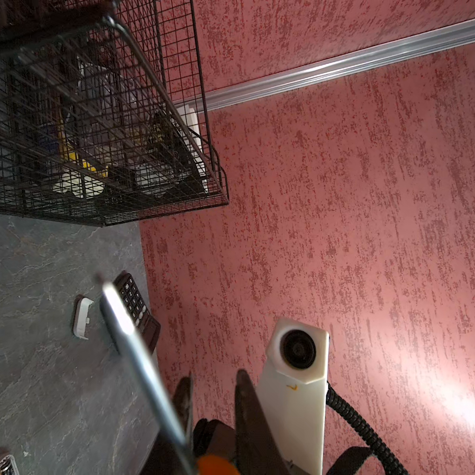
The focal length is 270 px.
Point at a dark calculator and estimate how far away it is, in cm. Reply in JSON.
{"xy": [148, 325], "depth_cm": 57.5}
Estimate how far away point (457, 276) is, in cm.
63.2
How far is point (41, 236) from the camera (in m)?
0.364
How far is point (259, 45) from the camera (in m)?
0.566
